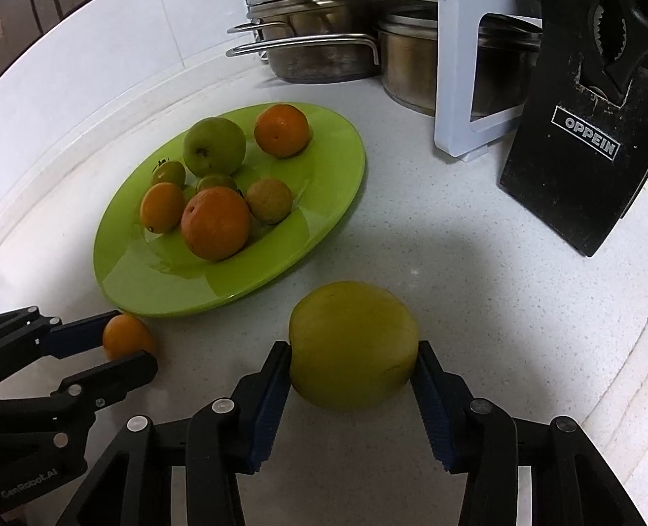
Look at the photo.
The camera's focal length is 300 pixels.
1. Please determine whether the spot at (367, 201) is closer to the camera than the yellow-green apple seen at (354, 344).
no
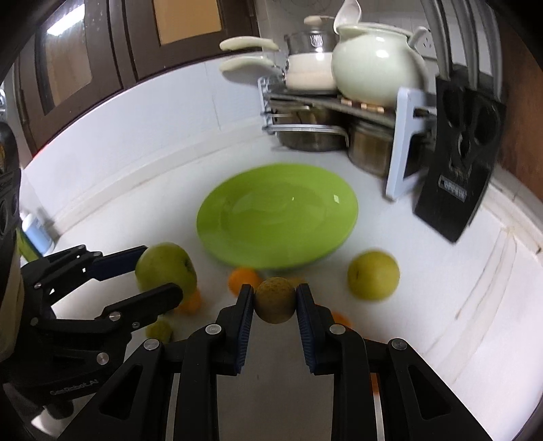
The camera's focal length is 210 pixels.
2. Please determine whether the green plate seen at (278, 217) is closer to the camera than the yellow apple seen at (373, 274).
no
